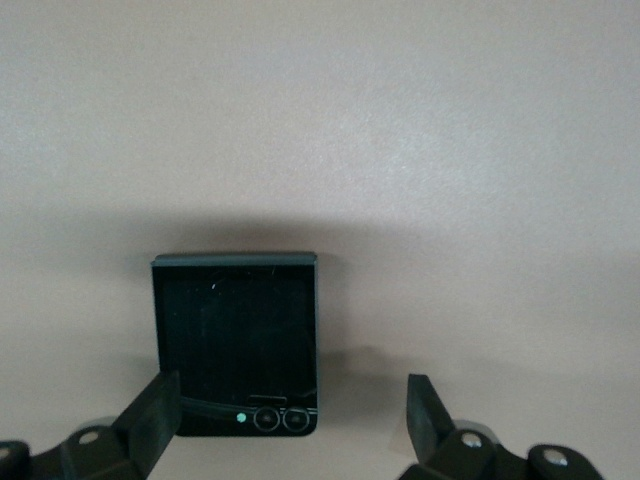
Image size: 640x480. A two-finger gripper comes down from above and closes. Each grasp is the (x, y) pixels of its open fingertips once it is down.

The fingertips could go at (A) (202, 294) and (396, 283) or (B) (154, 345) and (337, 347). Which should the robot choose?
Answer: B

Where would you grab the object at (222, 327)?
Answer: [[149, 338], [341, 335]]

